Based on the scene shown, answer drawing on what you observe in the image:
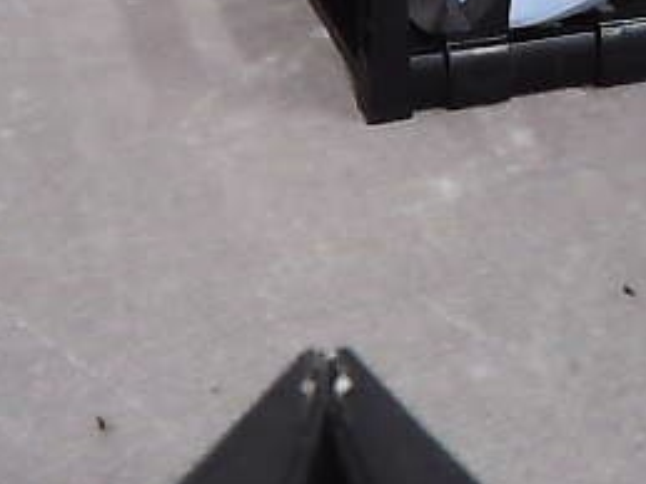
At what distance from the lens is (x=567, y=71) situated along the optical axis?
39.6 centimetres

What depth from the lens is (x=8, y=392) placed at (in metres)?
0.282

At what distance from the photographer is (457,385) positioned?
28.5cm

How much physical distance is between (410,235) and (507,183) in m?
0.042

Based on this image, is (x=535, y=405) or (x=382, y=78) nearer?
(x=535, y=405)

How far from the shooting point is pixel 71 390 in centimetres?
28.3

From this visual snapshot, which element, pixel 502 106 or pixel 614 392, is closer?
pixel 614 392

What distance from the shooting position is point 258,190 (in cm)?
35.0

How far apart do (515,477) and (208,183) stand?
0.139 metres

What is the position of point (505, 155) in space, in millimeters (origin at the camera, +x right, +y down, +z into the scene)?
(59, -28, 366)

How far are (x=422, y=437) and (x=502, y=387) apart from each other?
0.182 m

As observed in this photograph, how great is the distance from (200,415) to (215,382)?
0.011 m

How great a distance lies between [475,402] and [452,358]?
16 mm

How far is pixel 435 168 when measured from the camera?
1.179 ft

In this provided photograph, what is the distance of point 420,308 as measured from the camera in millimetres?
308

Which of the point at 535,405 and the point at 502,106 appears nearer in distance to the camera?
the point at 535,405

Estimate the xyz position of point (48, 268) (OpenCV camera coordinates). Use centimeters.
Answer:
(-7.7, 0.7, 31.9)

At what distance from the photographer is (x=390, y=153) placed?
1.204 ft

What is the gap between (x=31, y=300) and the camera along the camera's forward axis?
0.308 metres

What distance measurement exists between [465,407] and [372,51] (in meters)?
0.138

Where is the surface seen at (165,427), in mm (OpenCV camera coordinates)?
(-37, 44, 274)
